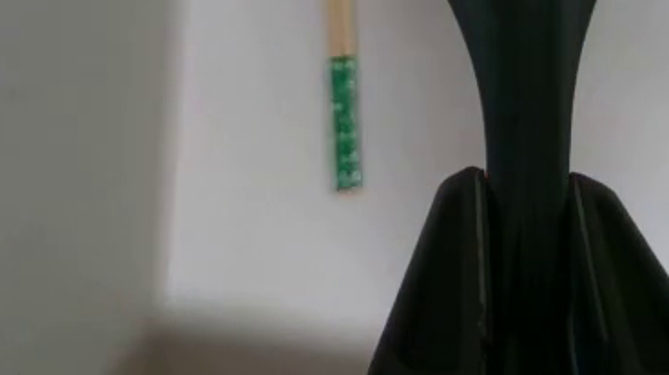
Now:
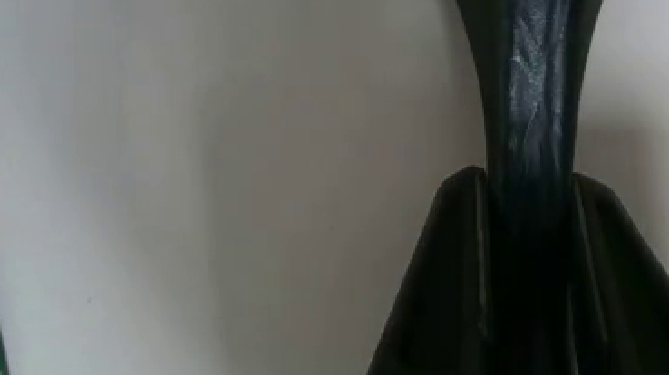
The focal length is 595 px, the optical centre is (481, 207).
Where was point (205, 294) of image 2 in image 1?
[421, 99]
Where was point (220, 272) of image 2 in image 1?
[429, 90]
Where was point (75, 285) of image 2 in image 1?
[369, 88]
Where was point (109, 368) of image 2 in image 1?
[378, 126]
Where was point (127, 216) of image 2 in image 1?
[393, 61]
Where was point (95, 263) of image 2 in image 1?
[378, 80]
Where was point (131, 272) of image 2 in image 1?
[392, 86]
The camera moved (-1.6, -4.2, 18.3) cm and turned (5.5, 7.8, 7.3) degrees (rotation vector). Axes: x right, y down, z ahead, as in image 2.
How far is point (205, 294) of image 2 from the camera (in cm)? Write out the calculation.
In image 1: (421, 99)
Lens distortion: small
Without the rotation = (421, 99) rotated by (-5.5, -7.8, -7.3) degrees = (329, 169)
Shift in y = 169 − 294 = -125 px
Pixels from centre = 169 − 207 = -38 px
Depth = (focal length × move down − pixels from centre × move ahead) / shift = (595 × (-4.2) − (-38) × 18.3) / (-125) = (-2499 − (-695.4)) / (-125) = -1803.6 / (-125) = 14.4 cm
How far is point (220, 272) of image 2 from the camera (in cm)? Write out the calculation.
In image 1: (429, 90)
Lens distortion: small
Without the rotation = (429, 90) rotated by (-5.5, -7.8, -7.3) degrees = (336, 159)
Shift in x = 336 − 220 = 116 px
Pixels from centre = 336 − 481 = -145 px
Depth = (focal length × move right − pixels from centre × move ahead) / shift = (595 × (-1.6) − (-145) × 18.3) / 116 = (-952 − (-2653.5)) / 116 = 1701.5 / 116 = 14.7 cm
